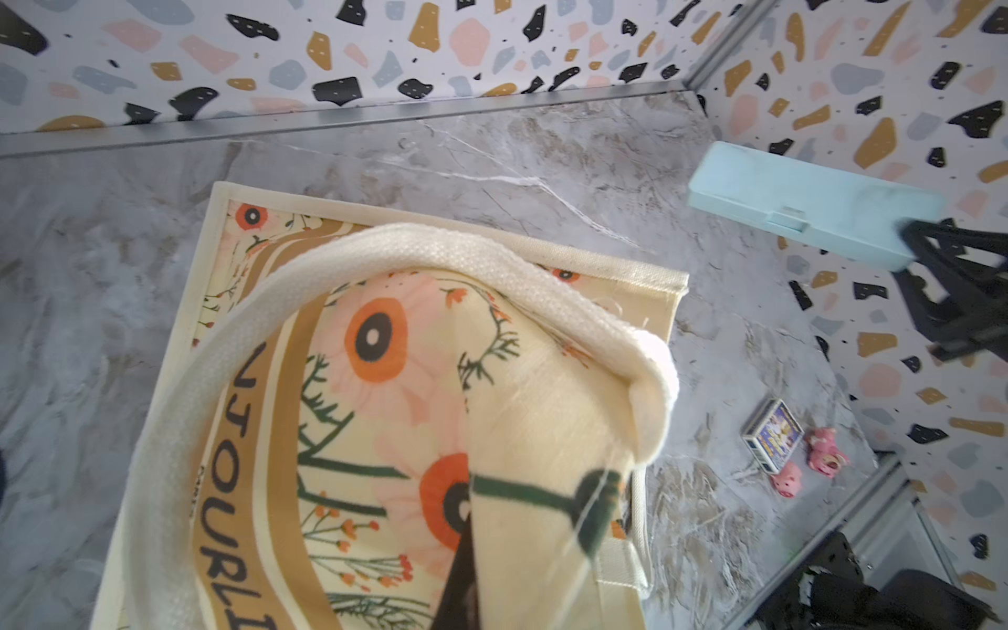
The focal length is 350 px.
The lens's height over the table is thirty-nine centimetres.
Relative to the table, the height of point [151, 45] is six centimetres.
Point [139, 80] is three centimetres above the table.
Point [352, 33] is seven centimetres above the table.
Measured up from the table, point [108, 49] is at six centimetres.
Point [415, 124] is zero centimetres above the table.
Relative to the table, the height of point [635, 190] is zero centimetres.
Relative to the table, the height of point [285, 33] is seven centimetres.
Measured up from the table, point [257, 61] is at four centimetres.
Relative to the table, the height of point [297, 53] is five centimetres.
